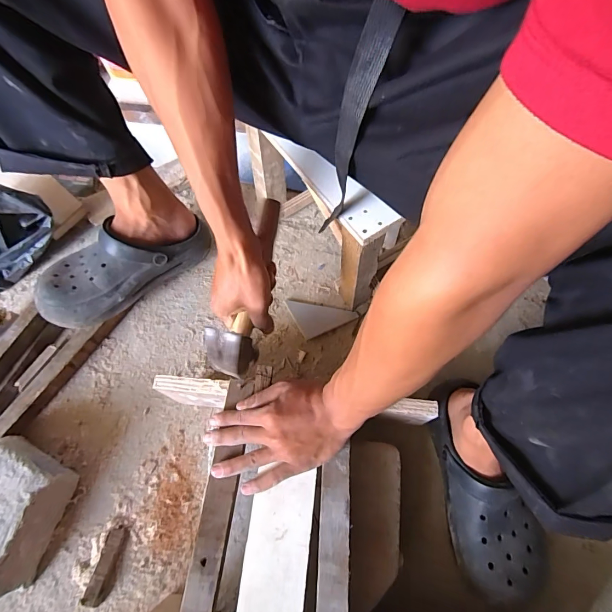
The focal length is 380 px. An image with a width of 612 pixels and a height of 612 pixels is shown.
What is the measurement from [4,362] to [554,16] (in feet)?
2.35

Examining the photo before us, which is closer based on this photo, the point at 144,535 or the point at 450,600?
the point at 450,600

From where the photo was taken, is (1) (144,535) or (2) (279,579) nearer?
(2) (279,579)

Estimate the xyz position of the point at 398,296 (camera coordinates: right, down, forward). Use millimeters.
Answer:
(52, -5, 206)

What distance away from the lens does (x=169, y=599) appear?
1.515 ft

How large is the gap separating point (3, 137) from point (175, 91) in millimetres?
297

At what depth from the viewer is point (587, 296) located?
25.2 cm

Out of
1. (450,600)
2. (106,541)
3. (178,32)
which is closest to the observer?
(178,32)

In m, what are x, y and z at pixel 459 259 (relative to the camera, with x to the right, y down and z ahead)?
(0.074, -0.022, 0.178)

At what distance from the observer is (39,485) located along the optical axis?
1.568 ft

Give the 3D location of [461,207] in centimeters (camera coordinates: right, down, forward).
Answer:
(7.3, -4.6, 17.4)

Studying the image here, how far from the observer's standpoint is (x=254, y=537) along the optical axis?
0.39 meters

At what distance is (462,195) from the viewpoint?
0.17 m

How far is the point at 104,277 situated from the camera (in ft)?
1.84

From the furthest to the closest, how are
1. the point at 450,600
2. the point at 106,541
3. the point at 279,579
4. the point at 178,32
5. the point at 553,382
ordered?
the point at 106,541 → the point at 450,600 → the point at 279,579 → the point at 178,32 → the point at 553,382

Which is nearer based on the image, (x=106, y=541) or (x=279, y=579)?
(x=279, y=579)

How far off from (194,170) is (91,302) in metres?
0.31

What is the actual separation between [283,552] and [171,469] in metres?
0.23

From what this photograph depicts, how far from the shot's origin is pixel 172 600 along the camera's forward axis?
46.4 centimetres

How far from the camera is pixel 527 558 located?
1.395 ft

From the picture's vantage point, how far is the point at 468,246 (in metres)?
0.17

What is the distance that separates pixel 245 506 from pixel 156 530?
152 millimetres

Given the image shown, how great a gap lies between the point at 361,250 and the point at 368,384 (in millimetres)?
216
